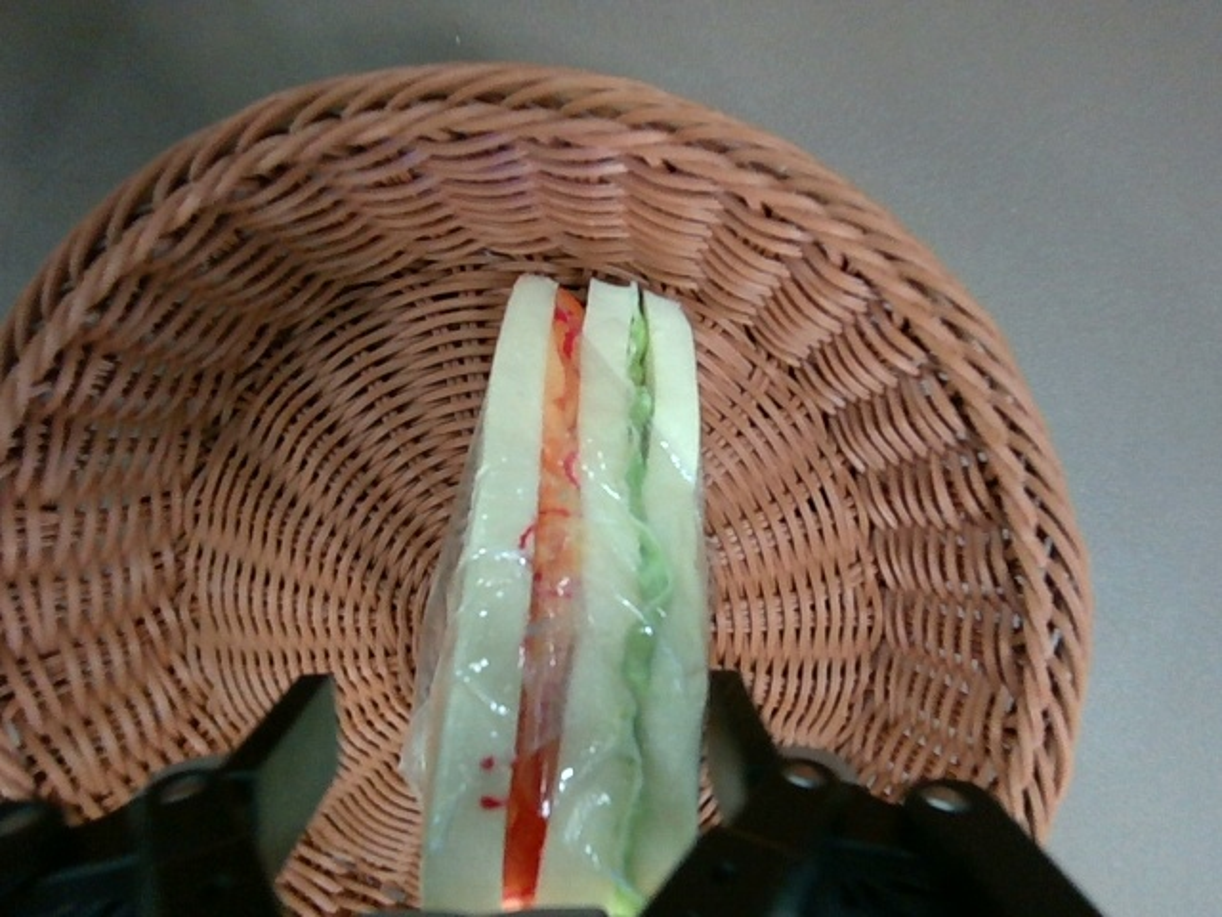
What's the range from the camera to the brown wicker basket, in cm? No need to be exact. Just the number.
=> 22
